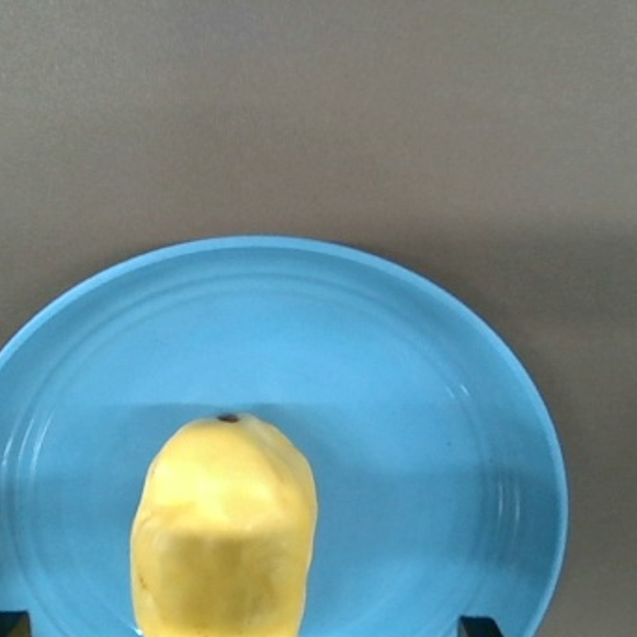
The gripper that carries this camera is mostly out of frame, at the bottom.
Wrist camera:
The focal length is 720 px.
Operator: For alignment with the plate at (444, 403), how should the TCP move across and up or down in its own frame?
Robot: Right: 5.9 cm, up: 4.1 cm.
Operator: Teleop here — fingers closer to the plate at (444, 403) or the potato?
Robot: The potato.
